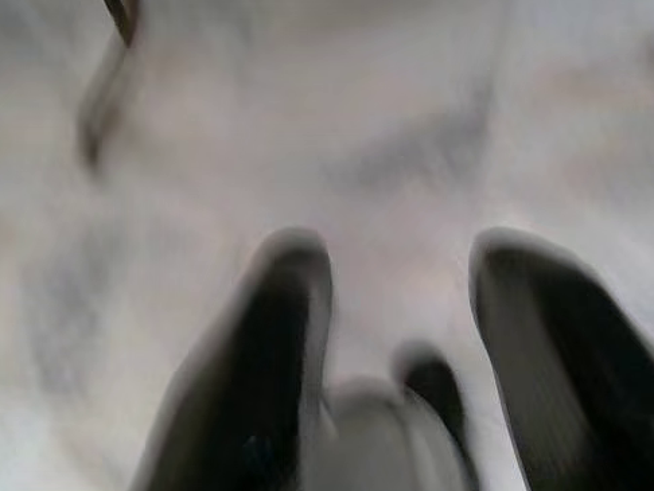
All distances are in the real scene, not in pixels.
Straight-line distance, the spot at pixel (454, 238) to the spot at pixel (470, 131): 5.5 inches.
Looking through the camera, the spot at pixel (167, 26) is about 34.4 inches away.
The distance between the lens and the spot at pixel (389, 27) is 30.9 inches.
